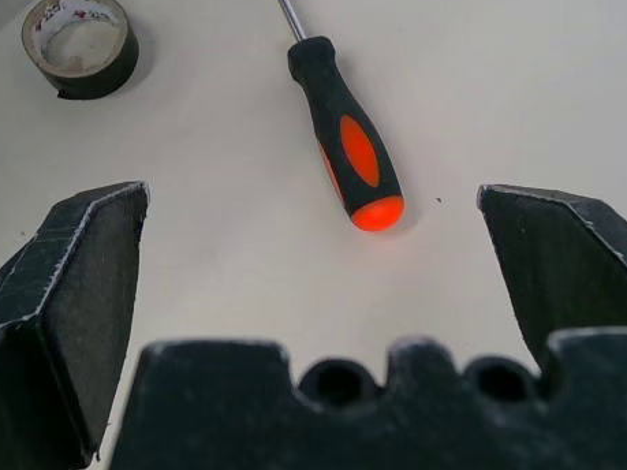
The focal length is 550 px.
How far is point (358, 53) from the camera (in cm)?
25.9
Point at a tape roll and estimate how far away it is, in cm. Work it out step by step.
Position in the image: (78, 36)
Edge pixels: (43, 72), (123, 11)
Apparent span = √((123 − 43)² + (72 − 11)²) = 101 px
Actual span ≈ 4.7 cm
Depth = focal length × actual span ÷ apparent span = 550 × 4.7 ÷ 101 = 25.6 cm
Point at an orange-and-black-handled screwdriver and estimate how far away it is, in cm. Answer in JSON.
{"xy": [358, 163], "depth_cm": 22.7}
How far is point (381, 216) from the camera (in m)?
0.22
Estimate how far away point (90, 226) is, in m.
0.07
